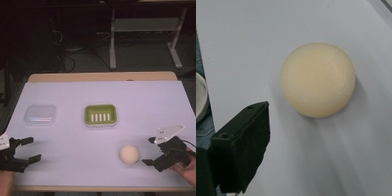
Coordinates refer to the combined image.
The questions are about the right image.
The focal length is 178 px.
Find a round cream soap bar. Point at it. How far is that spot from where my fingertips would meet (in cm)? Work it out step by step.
Where the fingertips would meet: pixel (333, 111), depth: about 11.2 cm
Round cream soap bar: pixel (318, 80), depth: about 14.1 cm
Forward = object depth - fingertip depth = 14.1 - 11.2 = 2.9 cm
Right of the fingertips: about -0.9 cm
Down from the fingertips: about -2.3 cm
Total distance = sqrt(forward^2 + right^2 + down^2) = sqrt(2.9^2 + (-0.9)^2 + (-2.3)^2) = 3.8 cm
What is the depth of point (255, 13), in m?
0.221
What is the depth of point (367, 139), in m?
0.159
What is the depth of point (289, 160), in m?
0.153
